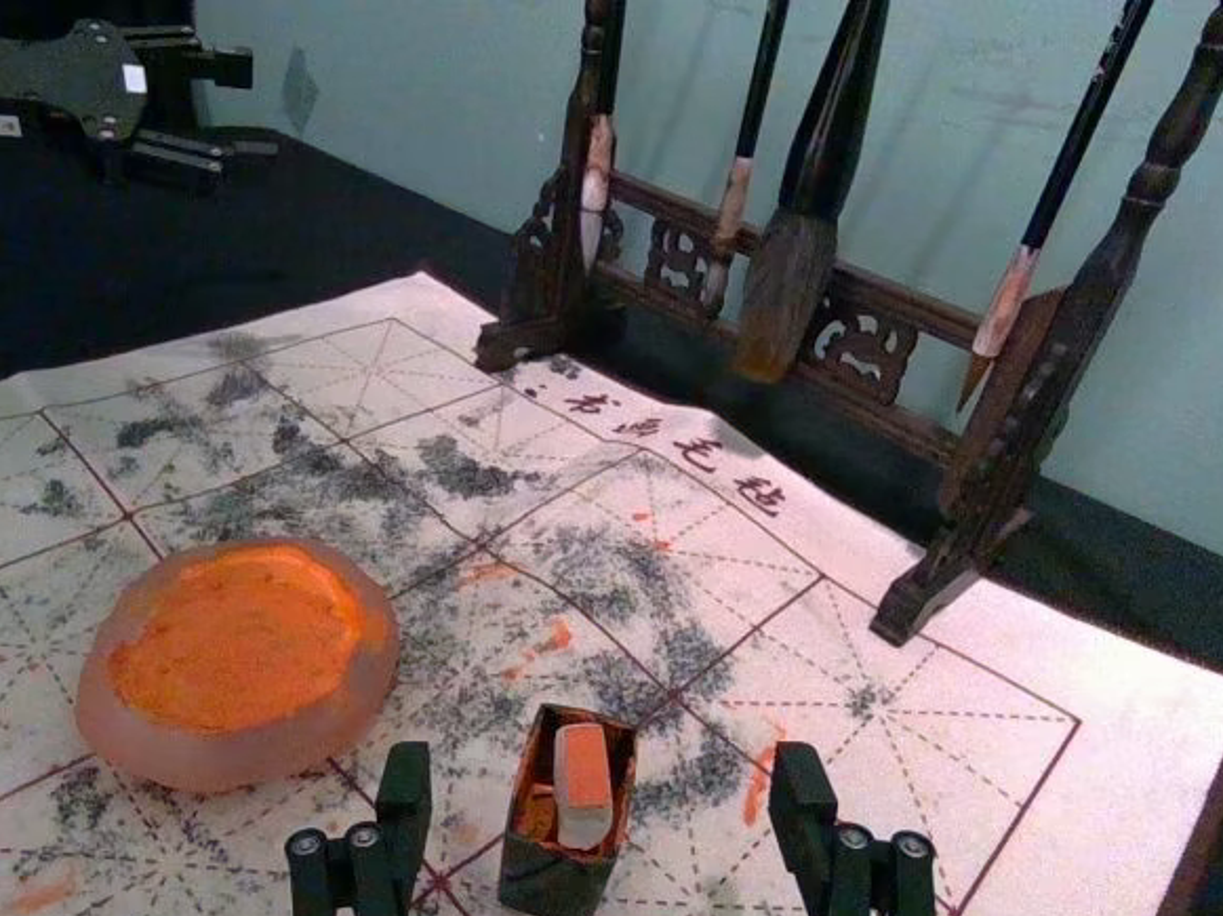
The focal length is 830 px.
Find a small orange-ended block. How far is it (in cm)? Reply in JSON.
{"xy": [584, 801], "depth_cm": 16.5}
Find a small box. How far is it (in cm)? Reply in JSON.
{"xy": [552, 883], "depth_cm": 19.7}
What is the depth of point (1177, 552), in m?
0.37
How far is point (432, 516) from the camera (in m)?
0.35
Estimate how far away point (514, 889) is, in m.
0.21
